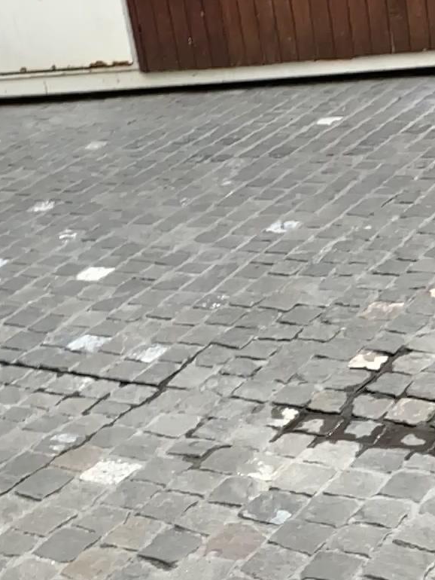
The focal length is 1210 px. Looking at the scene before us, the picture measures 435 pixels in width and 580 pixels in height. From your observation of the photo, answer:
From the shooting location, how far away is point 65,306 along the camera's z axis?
141 inches

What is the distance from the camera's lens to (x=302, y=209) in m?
4.02

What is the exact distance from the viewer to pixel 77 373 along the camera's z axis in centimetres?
311

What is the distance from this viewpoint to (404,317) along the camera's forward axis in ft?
10.2

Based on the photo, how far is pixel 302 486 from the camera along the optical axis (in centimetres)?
241

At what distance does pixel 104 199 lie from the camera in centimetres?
450

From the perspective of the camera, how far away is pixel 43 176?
4.89 metres
